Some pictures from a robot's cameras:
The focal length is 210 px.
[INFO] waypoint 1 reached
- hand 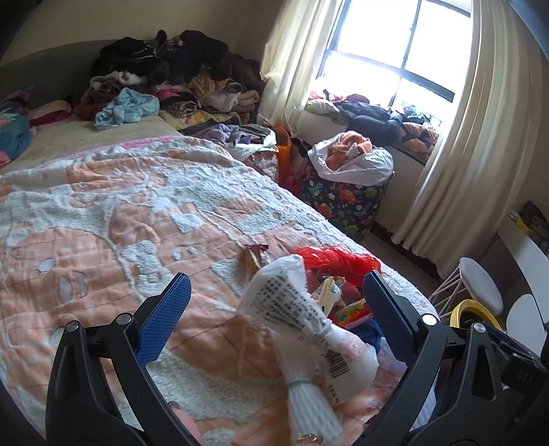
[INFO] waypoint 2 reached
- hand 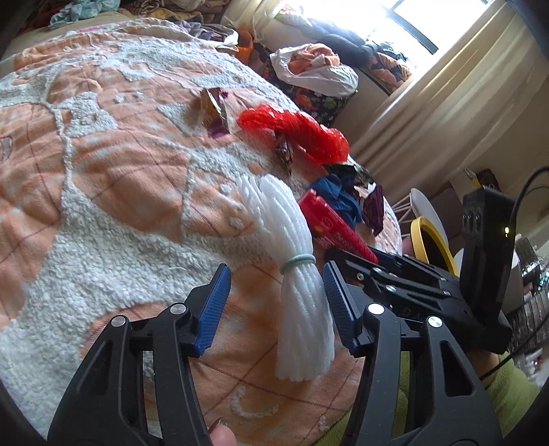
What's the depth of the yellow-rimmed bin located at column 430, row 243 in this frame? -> It's 42.5 centimeters away.
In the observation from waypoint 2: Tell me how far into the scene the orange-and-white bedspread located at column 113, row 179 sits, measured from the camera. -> Looks like 10.8 centimeters.
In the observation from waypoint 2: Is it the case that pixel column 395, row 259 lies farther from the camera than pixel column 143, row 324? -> yes
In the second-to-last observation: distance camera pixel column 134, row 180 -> It's about 36.4 centimeters away.
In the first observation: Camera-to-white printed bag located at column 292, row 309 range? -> 16.5 centimeters, roughly.
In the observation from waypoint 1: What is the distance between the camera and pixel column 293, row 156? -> It's roughly 161.9 centimeters from the lens.
